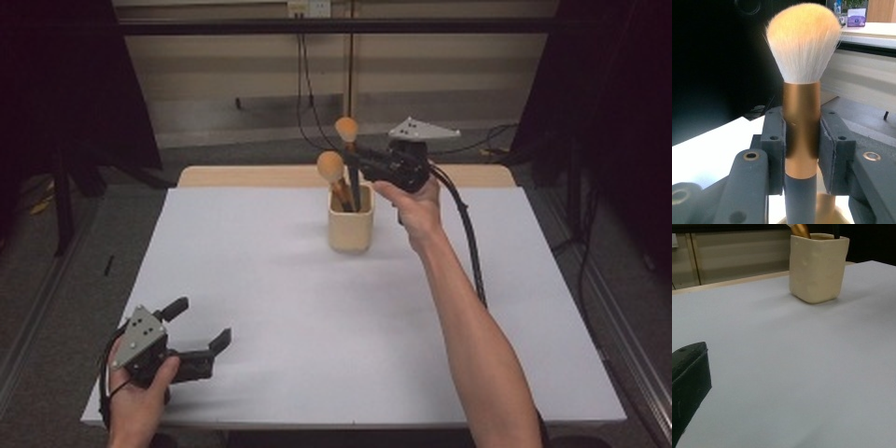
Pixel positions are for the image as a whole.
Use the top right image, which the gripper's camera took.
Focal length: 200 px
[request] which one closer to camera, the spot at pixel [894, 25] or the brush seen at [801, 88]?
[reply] brush seen at [801, 88]
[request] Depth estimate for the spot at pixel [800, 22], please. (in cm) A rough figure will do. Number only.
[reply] 8
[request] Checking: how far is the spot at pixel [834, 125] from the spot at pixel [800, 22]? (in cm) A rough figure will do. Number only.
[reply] 4
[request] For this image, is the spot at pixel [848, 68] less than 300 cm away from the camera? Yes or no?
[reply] yes
